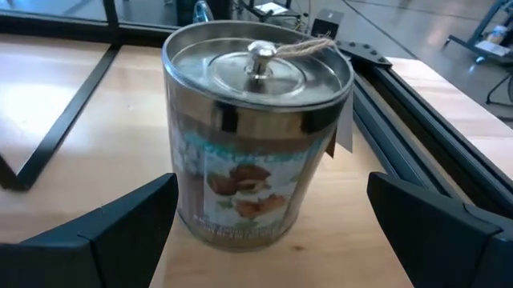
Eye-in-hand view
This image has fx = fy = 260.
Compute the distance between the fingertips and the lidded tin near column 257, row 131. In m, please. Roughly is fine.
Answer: 0.03 m.
